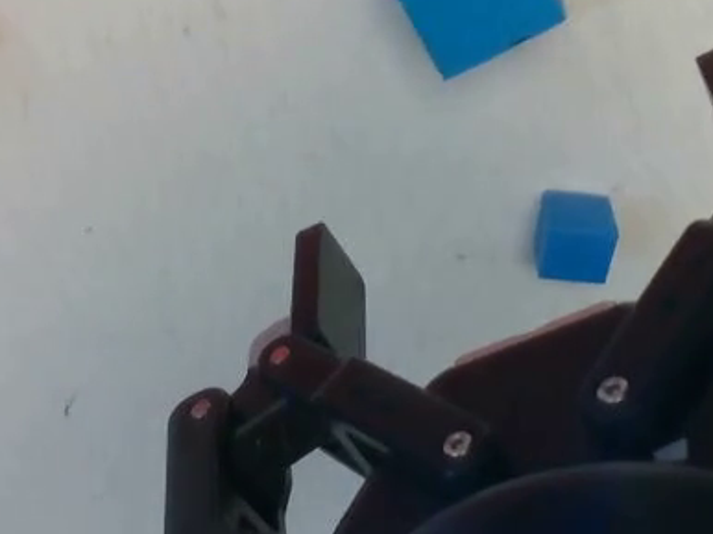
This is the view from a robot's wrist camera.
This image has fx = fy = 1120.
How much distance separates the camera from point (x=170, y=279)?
about 54.2 cm
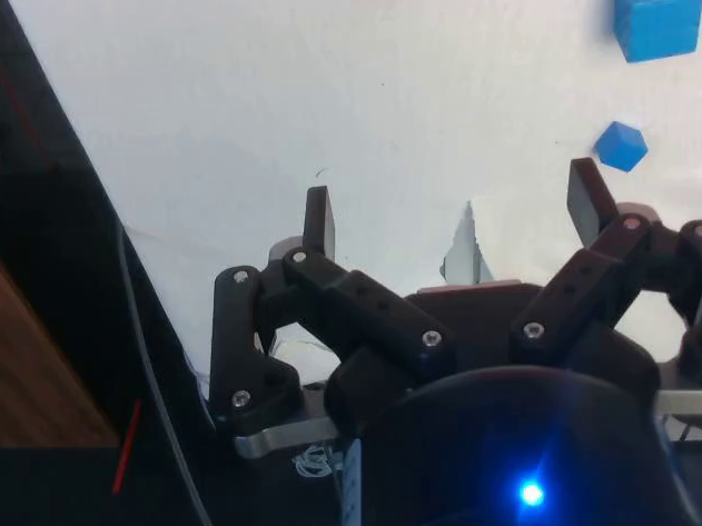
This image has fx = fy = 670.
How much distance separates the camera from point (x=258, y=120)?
about 62.8 cm
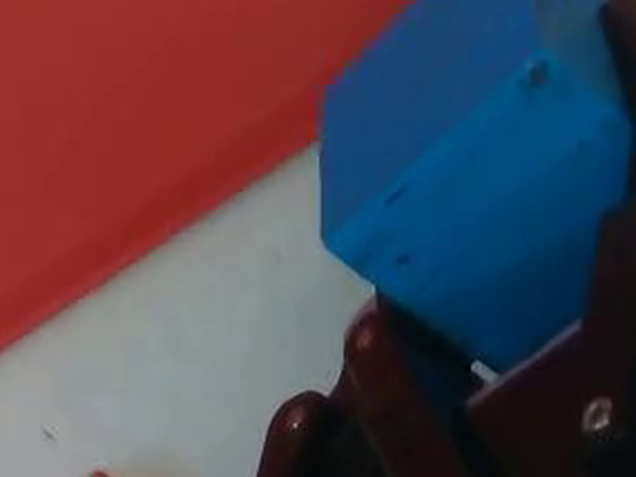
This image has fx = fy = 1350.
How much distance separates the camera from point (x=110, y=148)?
about 36.4 cm
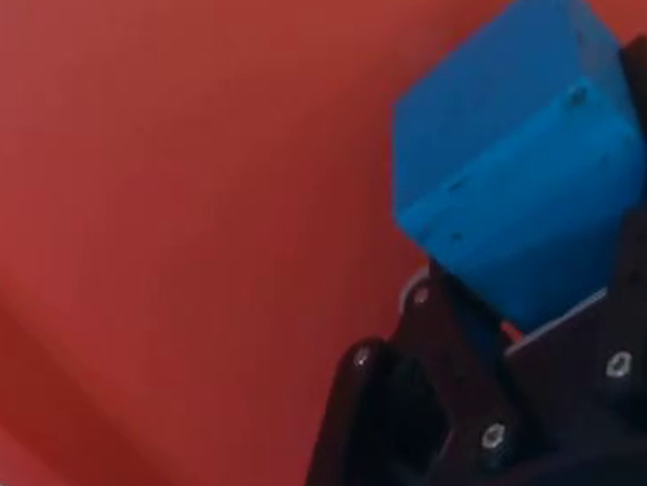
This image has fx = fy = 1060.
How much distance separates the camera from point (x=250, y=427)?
about 36.8 cm
